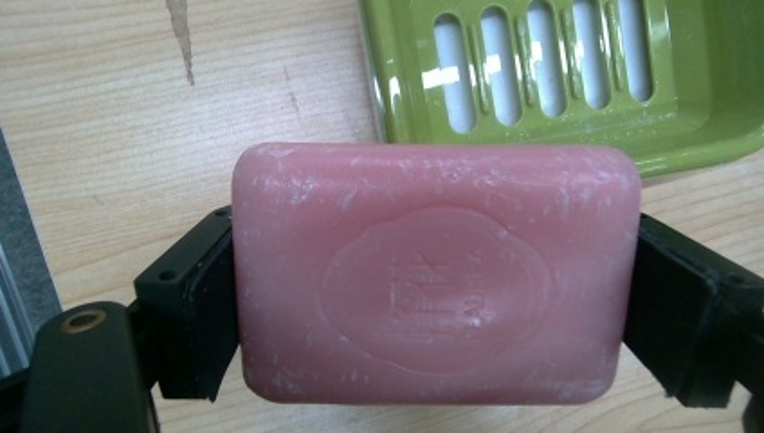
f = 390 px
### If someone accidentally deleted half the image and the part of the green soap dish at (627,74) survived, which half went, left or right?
left

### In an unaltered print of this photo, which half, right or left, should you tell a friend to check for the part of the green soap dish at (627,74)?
right

